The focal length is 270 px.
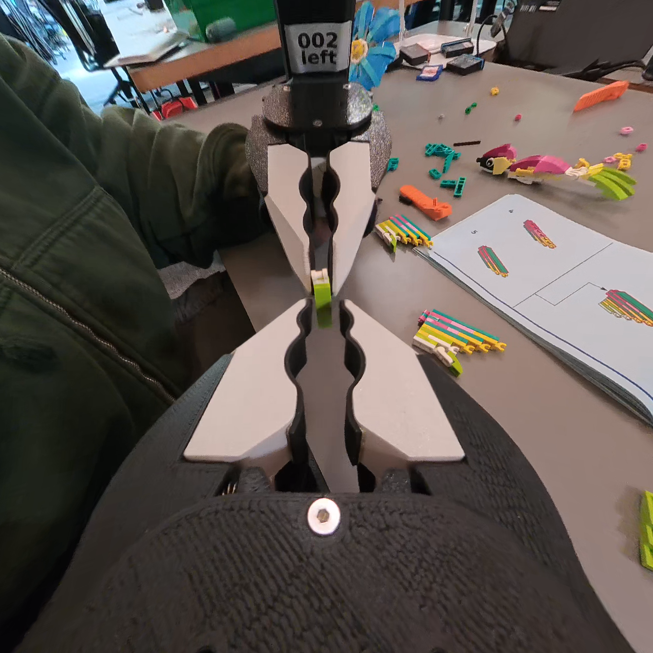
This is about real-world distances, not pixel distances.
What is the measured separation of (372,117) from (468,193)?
0.170 metres

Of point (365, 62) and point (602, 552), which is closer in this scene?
point (602, 552)

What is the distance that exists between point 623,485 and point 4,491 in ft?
1.081

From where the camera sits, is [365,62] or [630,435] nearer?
[630,435]

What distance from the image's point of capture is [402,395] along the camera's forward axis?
8.0 centimetres

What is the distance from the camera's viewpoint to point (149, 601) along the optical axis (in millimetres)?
41

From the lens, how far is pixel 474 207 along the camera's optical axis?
28.2 centimetres

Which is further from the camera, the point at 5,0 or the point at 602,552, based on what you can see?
the point at 5,0

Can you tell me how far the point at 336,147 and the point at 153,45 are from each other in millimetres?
760

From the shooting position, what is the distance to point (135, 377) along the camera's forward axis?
237 millimetres

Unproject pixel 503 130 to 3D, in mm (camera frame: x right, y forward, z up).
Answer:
(231, 357, 255)

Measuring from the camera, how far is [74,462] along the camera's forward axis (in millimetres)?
172

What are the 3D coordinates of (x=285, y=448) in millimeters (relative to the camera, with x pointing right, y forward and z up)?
(-11, 71, -32)

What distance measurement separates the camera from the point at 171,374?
282mm

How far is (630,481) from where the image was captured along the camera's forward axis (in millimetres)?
142

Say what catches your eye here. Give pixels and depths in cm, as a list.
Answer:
- open instruction booklet (530, 268): 22.5 cm
- grey table (524, 422): 16.5 cm
- part-built pink bird (551, 169): 26.7 cm

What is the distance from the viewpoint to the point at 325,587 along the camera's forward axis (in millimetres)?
42

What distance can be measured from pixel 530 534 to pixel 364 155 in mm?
184
